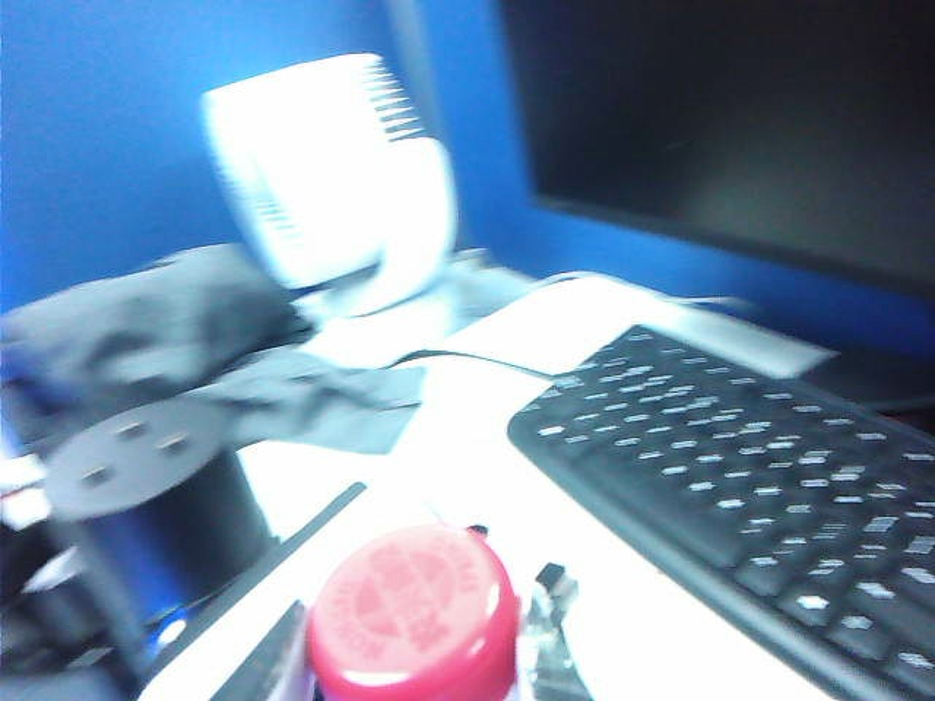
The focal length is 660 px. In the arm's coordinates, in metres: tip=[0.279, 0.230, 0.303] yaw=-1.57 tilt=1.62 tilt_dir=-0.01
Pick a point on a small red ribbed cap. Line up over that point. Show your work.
Small red ribbed cap: pixel (412, 615)
Going straight down, the gripper lands at: (414, 606)
Gap right in the picture ~ 0.001 m
Gap up in the picture ~ -0.003 m
Picture right, in the arm's axes = (cos(yaw), sin(yaw)) = (cos(-1.57), sin(-1.57)) = (0.001, -1.000)
Picture up, in the arm's axes = (-sin(yaw), cos(yaw)) = (1.000, 0.001)
Move = gap right * picture right + gap up * picture up = 0.001 * (0.001, -1.000) + (-0.003) * (1.000, 0.001) = (-0.003, -0.001) m
Target = tip + move = (0.279, 0.230) + (-0.003, -0.001) = (0.276, 0.229) m
Length of the move = sqrt((-0.003)**2 + (-0.001)**2) = 0.003 m
Lined up to begin with (within 0.02 m)? 0.003 < 0.02, so yes
